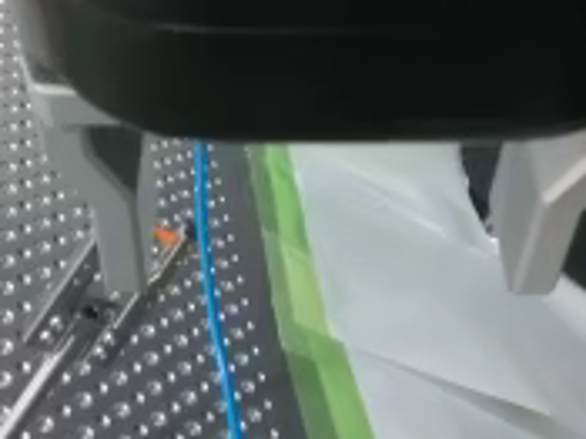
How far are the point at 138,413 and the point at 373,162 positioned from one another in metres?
0.462

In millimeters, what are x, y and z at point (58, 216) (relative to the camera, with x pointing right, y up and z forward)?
(-133, 2, 571)

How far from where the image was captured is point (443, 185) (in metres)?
0.990

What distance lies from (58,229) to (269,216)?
187 millimetres

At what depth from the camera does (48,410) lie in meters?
0.458

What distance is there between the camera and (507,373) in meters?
0.745

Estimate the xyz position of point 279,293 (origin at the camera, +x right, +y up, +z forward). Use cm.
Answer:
(-0.9, -4.6, 64.0)

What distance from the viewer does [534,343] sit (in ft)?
2.704

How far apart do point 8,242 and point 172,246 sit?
23.8 centimetres

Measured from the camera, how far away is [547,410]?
0.731 m

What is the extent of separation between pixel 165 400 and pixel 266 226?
21.1 centimetres

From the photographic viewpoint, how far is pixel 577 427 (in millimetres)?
750

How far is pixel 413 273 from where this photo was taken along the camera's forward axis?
793mm

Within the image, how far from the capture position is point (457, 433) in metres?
0.643

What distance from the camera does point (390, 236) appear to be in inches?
32.28

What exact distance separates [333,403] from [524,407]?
19.5cm

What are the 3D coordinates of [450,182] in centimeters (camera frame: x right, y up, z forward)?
(15.6, 3.7, 101.4)

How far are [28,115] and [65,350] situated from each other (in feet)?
1.074
